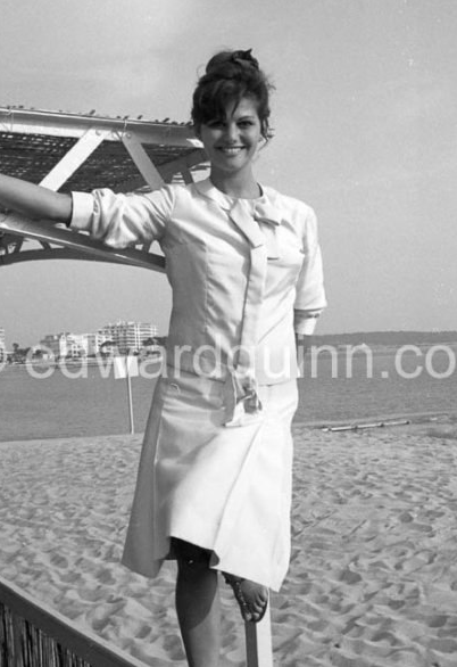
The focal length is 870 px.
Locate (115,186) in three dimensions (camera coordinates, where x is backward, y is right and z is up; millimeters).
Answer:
(-6668, -859, 1118)

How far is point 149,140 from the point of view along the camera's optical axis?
566 cm

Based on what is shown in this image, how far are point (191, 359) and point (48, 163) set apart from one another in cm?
524

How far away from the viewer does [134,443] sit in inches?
458

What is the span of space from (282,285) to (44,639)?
147 cm

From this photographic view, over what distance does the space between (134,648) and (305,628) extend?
2.35ft

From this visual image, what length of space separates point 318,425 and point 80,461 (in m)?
5.88

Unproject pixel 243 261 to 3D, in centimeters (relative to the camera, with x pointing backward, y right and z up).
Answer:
(-133, 2, 11)

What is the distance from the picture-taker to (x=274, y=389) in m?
1.38

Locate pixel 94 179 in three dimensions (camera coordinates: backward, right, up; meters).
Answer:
(-6.61, -1.01, 1.16)

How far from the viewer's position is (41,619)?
2.35 metres

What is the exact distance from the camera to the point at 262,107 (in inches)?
53.4

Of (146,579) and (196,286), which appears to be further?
(146,579)

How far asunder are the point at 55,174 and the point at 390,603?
3.29 metres

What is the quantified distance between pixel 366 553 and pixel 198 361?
386 cm

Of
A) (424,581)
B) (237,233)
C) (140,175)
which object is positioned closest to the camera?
(237,233)

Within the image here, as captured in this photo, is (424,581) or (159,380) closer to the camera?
(159,380)

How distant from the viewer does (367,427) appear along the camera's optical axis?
14008 mm

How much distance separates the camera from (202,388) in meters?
1.32

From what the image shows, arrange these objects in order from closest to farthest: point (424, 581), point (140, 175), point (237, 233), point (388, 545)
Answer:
point (237, 233)
point (424, 581)
point (388, 545)
point (140, 175)

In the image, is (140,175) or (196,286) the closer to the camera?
(196,286)

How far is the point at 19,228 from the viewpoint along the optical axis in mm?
5050

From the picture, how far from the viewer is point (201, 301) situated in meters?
1.33
